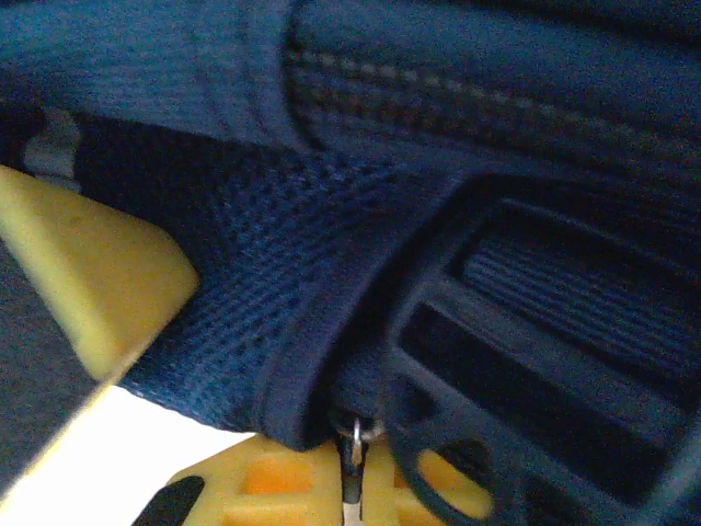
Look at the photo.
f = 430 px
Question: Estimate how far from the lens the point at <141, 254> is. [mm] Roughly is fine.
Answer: 73

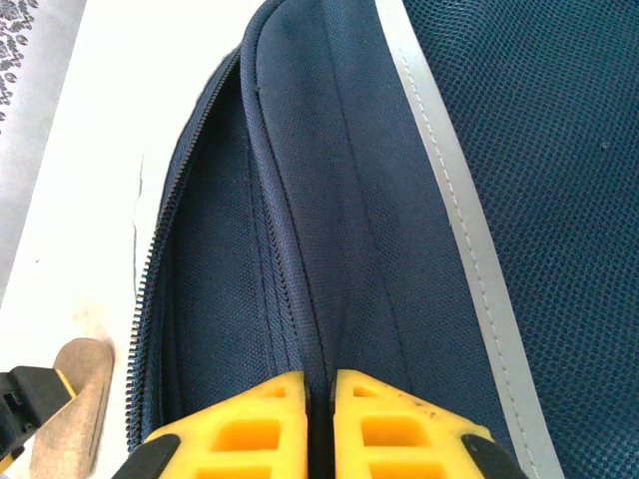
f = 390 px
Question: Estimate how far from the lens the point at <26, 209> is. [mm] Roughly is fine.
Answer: 576

